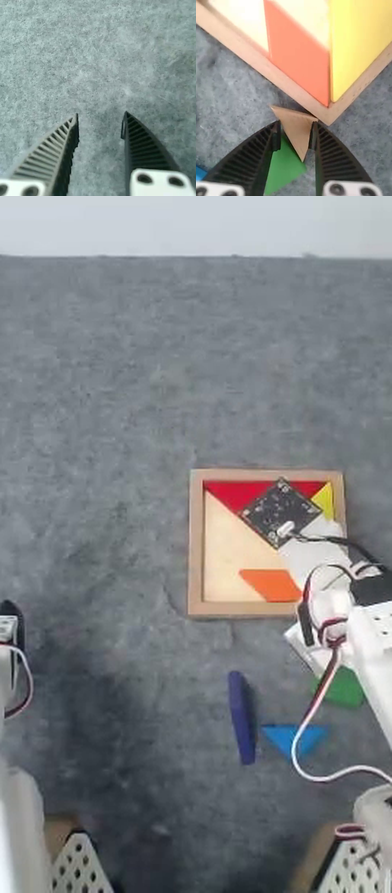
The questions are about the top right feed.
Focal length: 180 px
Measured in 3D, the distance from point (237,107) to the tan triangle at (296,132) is 0.044 meters.
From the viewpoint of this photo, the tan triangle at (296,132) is 0.122 meters away.
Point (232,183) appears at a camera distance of 0.076 meters.
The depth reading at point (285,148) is 0.131 meters.
